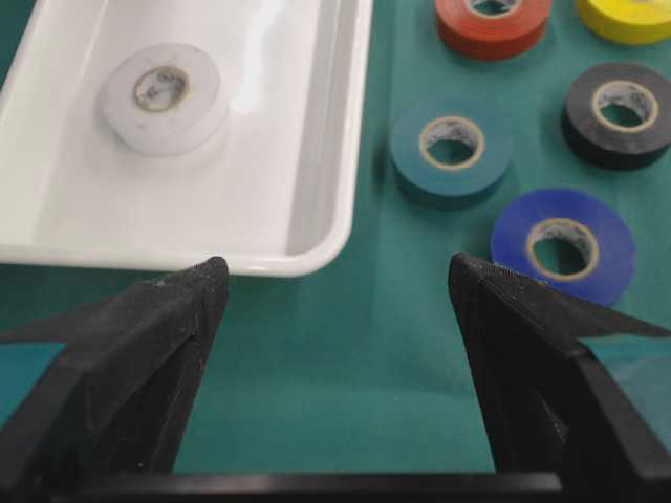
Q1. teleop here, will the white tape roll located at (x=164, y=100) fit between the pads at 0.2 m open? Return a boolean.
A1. True

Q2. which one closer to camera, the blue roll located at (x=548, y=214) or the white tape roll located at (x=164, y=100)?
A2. The blue roll

